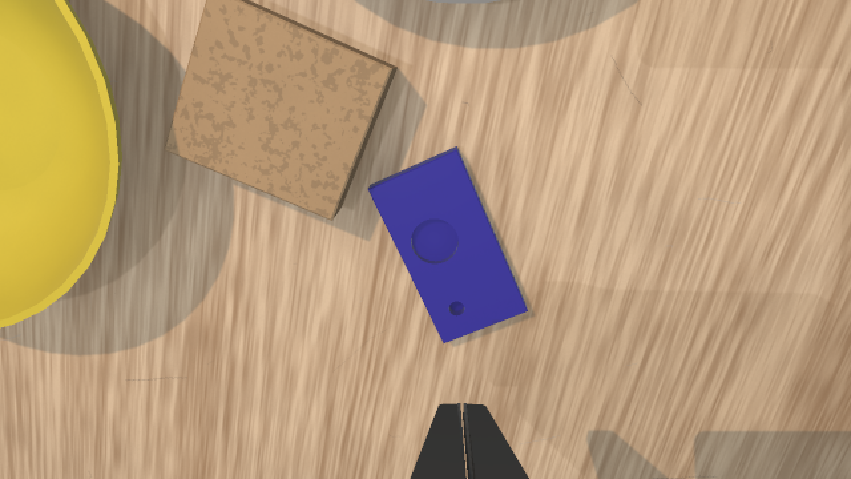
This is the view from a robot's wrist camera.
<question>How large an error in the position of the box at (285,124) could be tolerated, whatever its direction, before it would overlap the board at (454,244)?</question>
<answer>8 millimetres</answer>
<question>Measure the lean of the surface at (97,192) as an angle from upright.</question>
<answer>43°</answer>
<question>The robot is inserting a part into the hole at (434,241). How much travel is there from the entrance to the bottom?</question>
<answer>3 millimetres</answer>
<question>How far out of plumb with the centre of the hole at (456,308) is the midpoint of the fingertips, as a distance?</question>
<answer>24 millimetres</answer>
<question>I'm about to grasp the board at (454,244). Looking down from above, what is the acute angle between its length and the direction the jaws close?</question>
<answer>65°</answer>
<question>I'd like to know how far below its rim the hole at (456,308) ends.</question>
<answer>5 millimetres</answer>
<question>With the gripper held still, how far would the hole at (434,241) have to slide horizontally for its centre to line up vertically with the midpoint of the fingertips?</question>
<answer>12 millimetres</answer>
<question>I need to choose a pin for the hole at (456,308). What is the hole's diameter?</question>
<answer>7 millimetres</answer>
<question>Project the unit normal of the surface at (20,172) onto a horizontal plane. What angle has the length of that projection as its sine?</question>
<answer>0°</answer>
